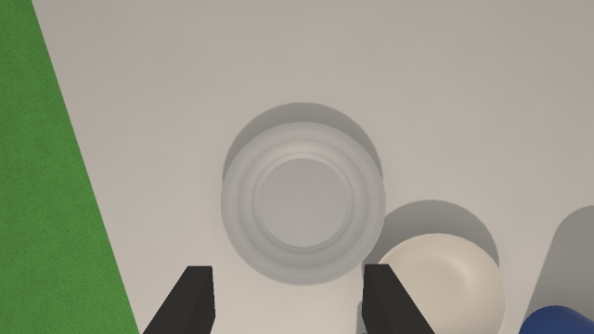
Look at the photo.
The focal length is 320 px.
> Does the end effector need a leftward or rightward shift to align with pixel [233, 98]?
left
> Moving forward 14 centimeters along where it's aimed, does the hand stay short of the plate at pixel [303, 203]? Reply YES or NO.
YES
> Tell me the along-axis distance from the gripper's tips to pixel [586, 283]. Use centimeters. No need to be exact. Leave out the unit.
17
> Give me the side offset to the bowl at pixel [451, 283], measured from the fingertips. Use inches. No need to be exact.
6 to the right
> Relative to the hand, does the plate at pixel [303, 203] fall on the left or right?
right
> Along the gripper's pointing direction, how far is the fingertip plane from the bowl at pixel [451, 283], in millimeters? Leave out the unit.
178
